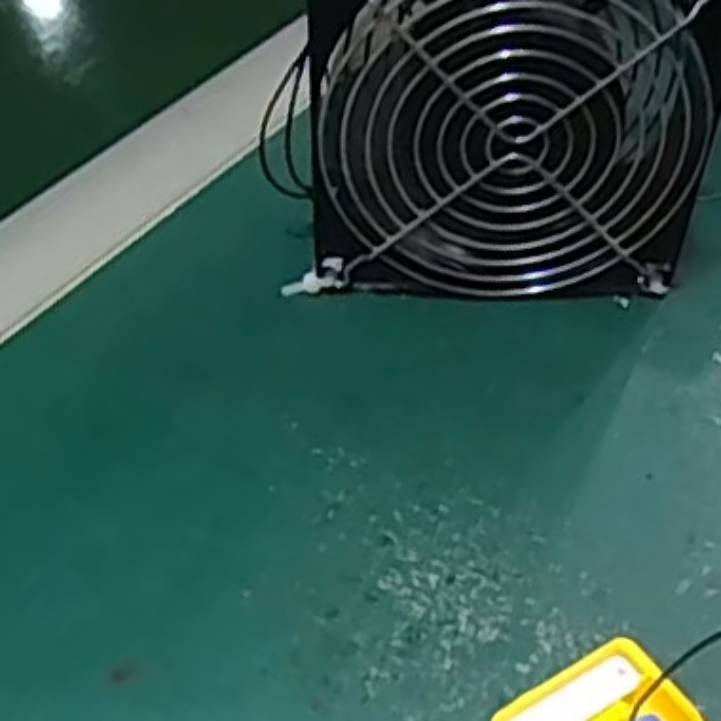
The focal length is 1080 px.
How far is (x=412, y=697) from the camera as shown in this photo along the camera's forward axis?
26.2cm

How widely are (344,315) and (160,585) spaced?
0.112 m

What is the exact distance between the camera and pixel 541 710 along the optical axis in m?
0.246

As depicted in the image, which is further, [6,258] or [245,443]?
[6,258]

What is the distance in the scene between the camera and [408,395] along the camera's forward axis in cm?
33.1

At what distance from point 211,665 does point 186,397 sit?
9.2 centimetres

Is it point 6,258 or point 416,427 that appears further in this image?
point 6,258

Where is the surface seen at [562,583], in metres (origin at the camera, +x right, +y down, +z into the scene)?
(0.054, 0.060, 0.285)

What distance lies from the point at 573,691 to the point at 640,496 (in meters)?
0.076

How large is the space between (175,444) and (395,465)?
0.210ft

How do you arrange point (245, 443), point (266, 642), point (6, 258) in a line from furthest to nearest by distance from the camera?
point (6, 258)
point (245, 443)
point (266, 642)

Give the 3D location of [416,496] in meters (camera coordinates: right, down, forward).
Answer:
(0.016, 0.039, 0.305)

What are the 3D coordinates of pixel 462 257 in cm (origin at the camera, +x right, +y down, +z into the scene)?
(3.3, -3.3, 35.1)

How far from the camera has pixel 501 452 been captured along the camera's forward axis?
12.42 inches

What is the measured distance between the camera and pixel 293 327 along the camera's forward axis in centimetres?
35.3

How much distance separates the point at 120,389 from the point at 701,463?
17.5cm

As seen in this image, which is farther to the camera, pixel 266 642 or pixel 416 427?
pixel 416 427

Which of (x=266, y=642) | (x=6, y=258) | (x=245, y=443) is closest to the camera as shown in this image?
(x=266, y=642)

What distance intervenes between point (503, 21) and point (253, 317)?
12.4cm

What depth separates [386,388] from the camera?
1.094 feet

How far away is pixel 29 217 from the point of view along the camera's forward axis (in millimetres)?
378

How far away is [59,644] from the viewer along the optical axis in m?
0.273

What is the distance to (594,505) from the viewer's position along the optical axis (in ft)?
0.994
